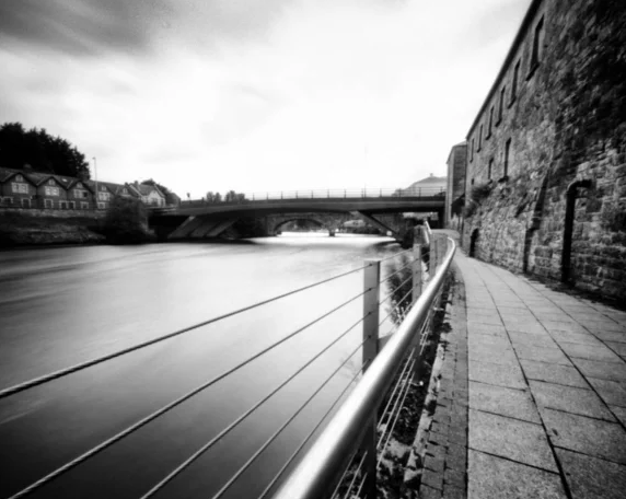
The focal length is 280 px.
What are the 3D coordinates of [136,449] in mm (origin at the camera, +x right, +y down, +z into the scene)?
(-2455, 2772, 3940)

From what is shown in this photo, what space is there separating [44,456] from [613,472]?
5987 millimetres

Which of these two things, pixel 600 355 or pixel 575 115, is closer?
pixel 600 355

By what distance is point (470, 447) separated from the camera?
69.0 inches

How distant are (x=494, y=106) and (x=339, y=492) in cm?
1445

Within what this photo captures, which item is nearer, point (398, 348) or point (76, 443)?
point (398, 348)

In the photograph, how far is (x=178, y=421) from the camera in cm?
446

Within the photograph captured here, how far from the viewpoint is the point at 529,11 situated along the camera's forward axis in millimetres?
7968

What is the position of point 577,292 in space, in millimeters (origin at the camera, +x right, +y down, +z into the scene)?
(4652, 757, 4990)

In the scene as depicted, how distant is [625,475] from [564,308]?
3327mm

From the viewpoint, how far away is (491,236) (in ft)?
30.2

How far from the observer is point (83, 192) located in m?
45.6

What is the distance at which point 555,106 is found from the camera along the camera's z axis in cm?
617

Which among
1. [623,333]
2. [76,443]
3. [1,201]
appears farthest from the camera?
[1,201]

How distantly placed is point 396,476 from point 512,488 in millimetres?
601

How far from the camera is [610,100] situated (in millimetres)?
4614

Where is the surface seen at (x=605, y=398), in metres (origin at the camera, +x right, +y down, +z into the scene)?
(2.21, 1.12, 2.14)

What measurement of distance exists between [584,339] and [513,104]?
29.2 ft

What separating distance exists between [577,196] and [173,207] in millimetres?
38067

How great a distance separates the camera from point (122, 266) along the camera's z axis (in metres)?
18.9

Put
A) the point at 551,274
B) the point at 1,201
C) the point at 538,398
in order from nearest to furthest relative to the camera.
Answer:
the point at 538,398 < the point at 551,274 < the point at 1,201

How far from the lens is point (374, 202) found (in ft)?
80.7

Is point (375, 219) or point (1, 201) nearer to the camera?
point (375, 219)
